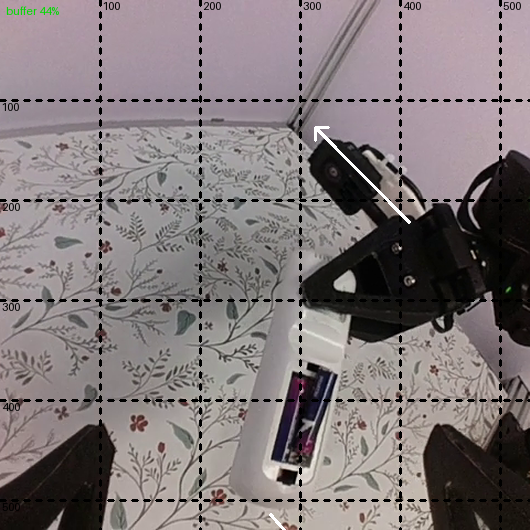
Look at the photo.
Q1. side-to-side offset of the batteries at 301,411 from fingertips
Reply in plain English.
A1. To line the gripper up with the batteries at 301,411, it needs to move 0.6 in to the right.

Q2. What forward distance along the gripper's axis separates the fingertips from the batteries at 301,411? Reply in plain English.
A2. The remaining forward travel before the fingers are even with the batteries at 301,411 is 2.5 in.

